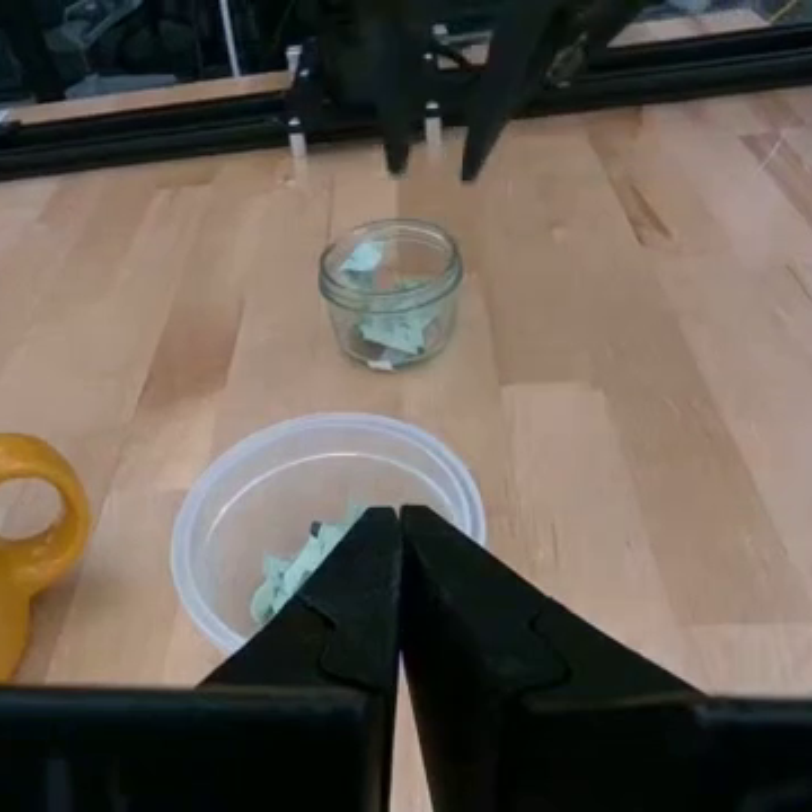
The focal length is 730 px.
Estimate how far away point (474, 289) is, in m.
0.420
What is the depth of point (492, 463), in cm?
32.6
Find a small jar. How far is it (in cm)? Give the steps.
Location: (393, 262)
Opposite edges: (373, 222), (418, 359)
Span in pixels = sqrt((418 - 373)^2 + (359 - 222)^2) = 144 px
True span ≈ 7.7 cm
Distance = focal length * true span / span in pixels = 730 * 7.7 / 144 = 39.0 cm
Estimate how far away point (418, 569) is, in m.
0.083
